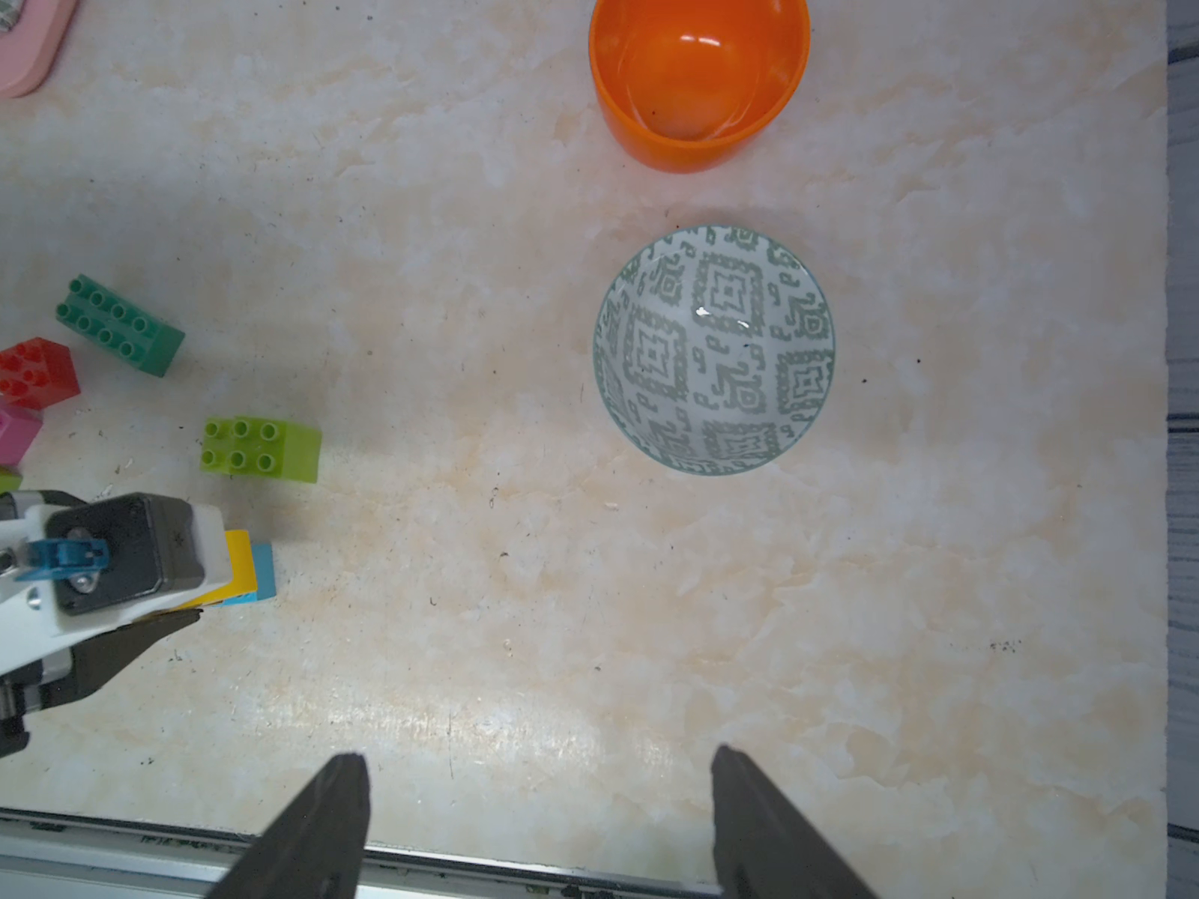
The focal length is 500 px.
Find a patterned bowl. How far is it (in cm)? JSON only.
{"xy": [712, 350], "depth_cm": 28.1}
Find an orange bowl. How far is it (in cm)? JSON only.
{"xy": [696, 70], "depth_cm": 28.5}
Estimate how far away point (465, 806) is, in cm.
29.7
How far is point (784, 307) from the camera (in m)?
0.255
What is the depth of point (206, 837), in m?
0.310
